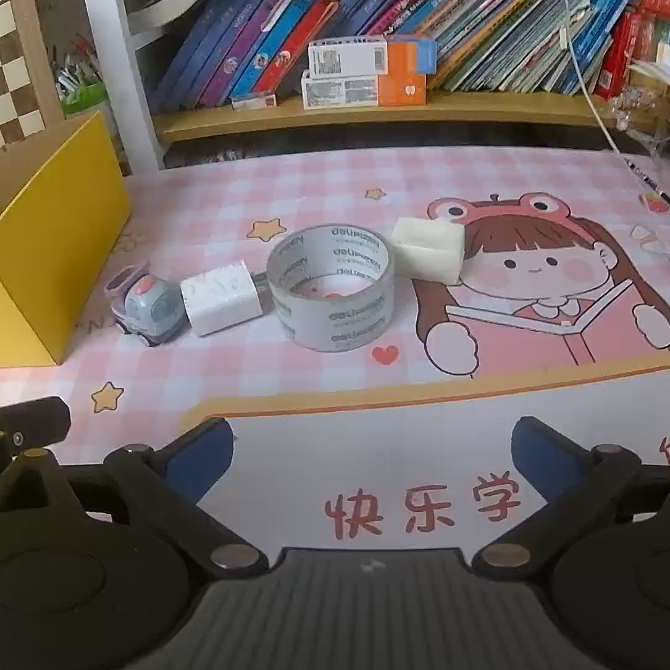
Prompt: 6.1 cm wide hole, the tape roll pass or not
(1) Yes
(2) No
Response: 2

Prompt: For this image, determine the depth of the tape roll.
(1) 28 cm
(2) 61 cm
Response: 1

